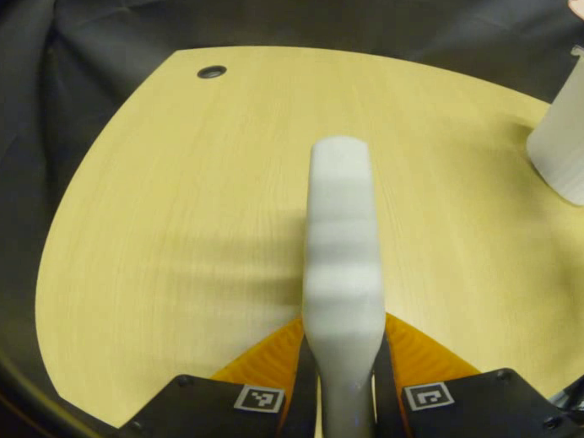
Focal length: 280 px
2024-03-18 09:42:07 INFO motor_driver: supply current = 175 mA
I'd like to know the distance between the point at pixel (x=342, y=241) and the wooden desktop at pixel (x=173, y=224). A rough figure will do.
186 millimetres

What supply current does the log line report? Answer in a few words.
175 mA

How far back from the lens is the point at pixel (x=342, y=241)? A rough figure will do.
112 millimetres

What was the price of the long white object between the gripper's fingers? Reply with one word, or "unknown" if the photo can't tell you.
Unknown

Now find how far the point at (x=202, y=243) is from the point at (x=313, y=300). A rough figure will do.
153 millimetres

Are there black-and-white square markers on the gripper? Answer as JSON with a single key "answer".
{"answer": "yes"}

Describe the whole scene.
A gripper with black and orange parts holds a long, smooth white object upright over a light wood-coloured tabletop with curved edges. The table has a small dark-rimmed hole near its far left corner, and part of a white object is visible at the right edge. Dark material surrounds the table.

